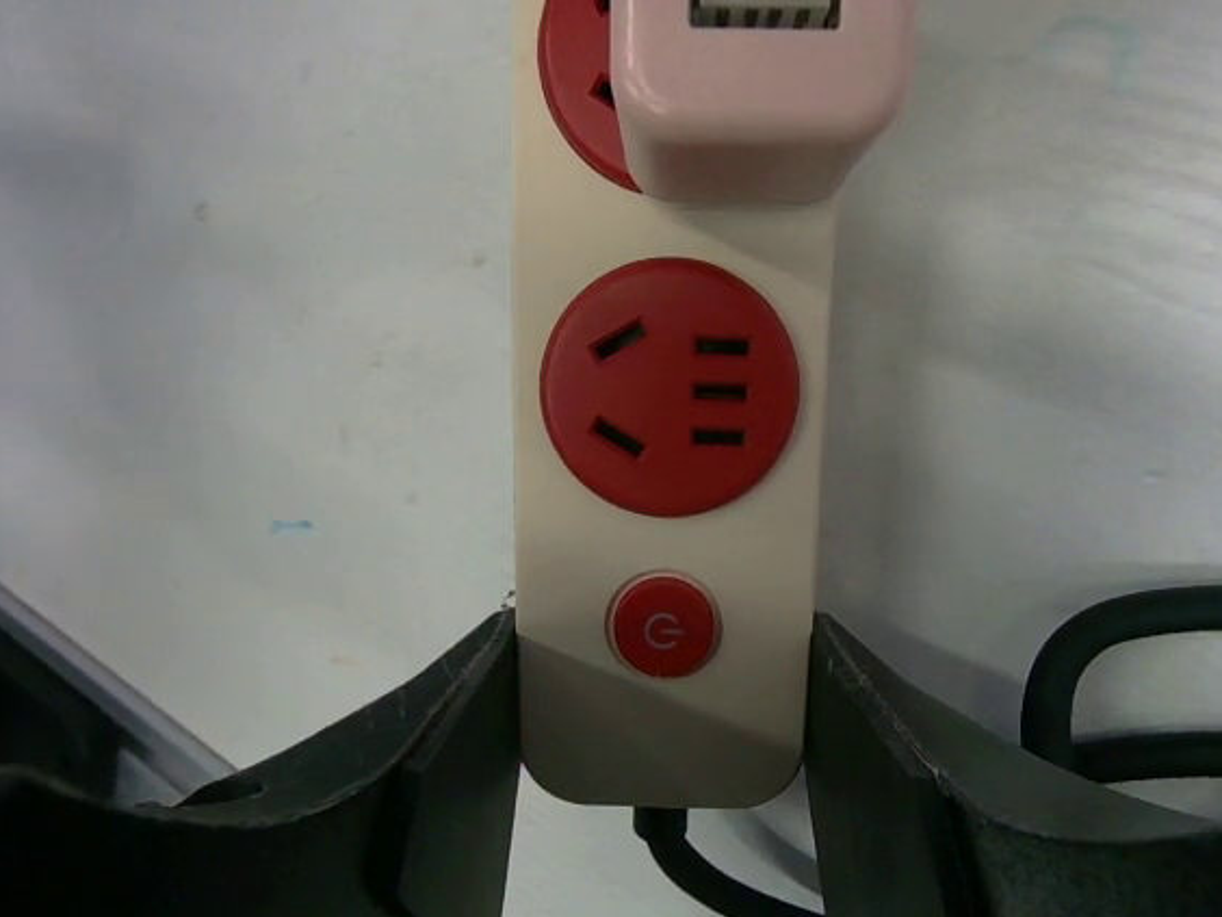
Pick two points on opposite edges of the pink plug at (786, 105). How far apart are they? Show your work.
Actual size ≈ 2.9 cm
Opposite edges: (616, 105), (895, 105)
Apparent size = 895 - 616 = 279 px
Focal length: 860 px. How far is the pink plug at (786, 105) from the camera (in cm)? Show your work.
Distance from the camera = focal length × actual size / apparent size = 860 × 2.9 / 279 = 8.9 cm
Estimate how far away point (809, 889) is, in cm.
17.4
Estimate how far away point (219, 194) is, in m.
0.21
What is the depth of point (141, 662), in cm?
25.9
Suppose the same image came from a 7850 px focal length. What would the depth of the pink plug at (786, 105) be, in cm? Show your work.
Distance from the camera = focal length × actual size / apparent size = 7850 × 2.9 / 279 = 81.6 cm
